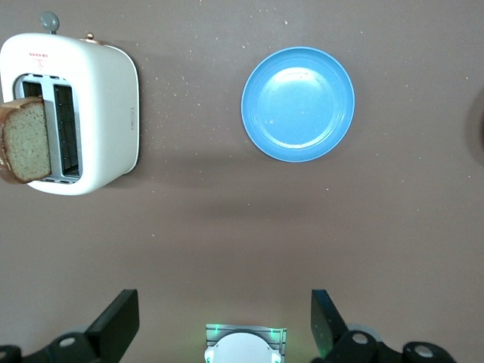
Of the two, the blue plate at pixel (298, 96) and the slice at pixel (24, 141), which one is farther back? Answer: The blue plate.
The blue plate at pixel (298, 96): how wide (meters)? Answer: 0.198 meters.
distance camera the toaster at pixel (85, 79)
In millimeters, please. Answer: 385 millimeters.
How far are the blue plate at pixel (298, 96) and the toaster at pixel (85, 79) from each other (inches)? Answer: 13.4 inches.
